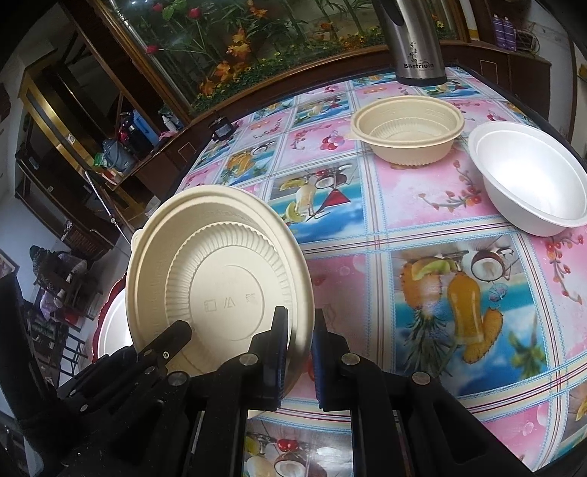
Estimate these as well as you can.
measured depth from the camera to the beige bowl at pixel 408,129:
280 mm
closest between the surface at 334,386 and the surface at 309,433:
The surface at 334,386
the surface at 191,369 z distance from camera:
139 mm
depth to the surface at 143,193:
1902 mm
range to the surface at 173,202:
138 mm
